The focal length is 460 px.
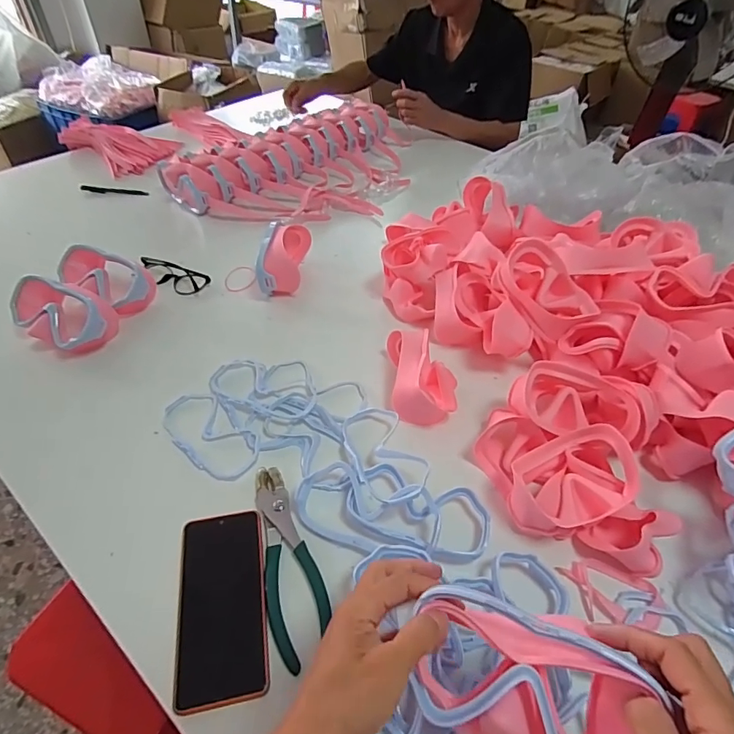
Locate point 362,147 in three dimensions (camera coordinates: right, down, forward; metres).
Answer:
(-0.010, -0.550, 1.149)

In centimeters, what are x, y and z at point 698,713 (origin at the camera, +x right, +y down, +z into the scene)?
(16.6, 17.4, 23.0)

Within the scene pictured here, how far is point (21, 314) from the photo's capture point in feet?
2.140

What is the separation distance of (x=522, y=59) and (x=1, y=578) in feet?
6.303

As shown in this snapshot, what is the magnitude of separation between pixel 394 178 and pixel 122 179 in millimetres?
609

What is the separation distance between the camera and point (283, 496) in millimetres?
510

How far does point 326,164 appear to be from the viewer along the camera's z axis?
1071 mm

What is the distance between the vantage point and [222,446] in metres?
0.553

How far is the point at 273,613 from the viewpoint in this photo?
0.425 metres

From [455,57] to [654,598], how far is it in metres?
1.381

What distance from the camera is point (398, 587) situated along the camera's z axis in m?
0.307

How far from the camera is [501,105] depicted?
50.39 inches

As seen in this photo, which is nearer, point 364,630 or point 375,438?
point 364,630

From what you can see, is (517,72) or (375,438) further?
(517,72)

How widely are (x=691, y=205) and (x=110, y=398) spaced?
111.2 centimetres

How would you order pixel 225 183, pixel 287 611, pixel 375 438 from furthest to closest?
1. pixel 225 183
2. pixel 375 438
3. pixel 287 611

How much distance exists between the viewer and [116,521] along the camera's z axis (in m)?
0.630

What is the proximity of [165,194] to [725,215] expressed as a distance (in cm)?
112.1

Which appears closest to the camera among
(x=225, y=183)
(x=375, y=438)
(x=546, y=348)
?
(x=375, y=438)

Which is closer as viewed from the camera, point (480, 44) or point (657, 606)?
point (657, 606)

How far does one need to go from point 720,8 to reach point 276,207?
1.815 meters

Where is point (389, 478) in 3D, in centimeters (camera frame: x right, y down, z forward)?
(2.6, 12.8, 52.8)

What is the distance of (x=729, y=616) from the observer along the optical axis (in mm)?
440
